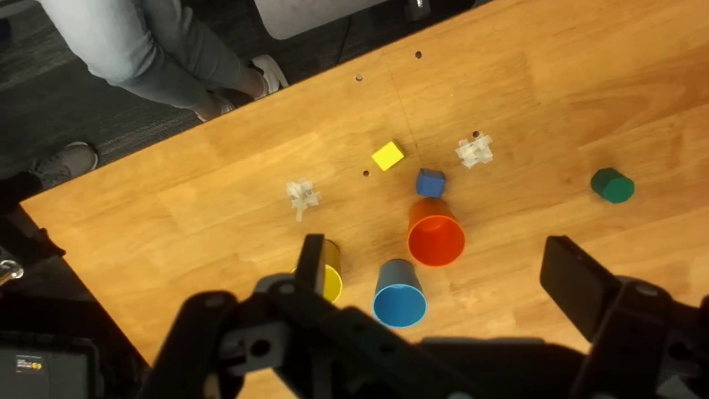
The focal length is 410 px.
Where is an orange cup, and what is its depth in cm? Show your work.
Location: (436, 234)
Opposite edges: (433, 266), (439, 200)
Size in pixels = sqrt((439 - 433)^2 + (266 - 200)^2) = 66 px
True size ≈ 9.5 cm
Depth = focal length * true size / size in pixels = 410 * 9.5 / 66 = 59.0 cm
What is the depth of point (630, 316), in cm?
9.6
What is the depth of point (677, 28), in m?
0.487
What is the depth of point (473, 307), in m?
0.668
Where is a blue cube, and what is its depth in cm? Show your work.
Location: (432, 178)
Opposite edges: (416, 181), (445, 185)
Size in pixels = sqrt((445 - 416)^2 + (185 - 181)^2) = 29 px
True size ≈ 3.9 cm
Depth = focal length * true size / size in pixels = 410 * 3.9 / 29 = 55.1 cm
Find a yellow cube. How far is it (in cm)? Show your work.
Location: (390, 154)
Opposite edges: (377, 163), (399, 147)
Size in pixels = sqrt((399 - 377)^2 + (163 - 147)^2) = 27 px
True size ≈ 3.6 cm
Depth = focal length * true size / size in pixels = 410 * 3.6 / 27 = 54.7 cm
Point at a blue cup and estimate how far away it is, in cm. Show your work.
Location: (400, 305)
Opposite edges: (399, 259), (399, 328)
Size in pixels = 328 - 259 = 69 px
True size ≈ 10.1 cm
Depth = focal length * true size / size in pixels = 410 * 10.1 / 69 = 60.0 cm
